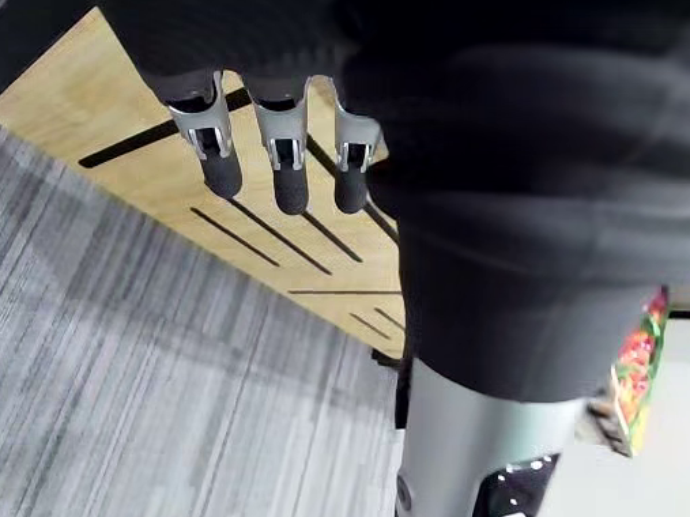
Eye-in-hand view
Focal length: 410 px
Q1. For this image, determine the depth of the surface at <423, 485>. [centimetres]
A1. I'd say 10.5 centimetres.

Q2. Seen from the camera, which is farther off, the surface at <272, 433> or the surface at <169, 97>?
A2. I think the surface at <272, 433>.

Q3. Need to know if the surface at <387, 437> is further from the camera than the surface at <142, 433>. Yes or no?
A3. yes

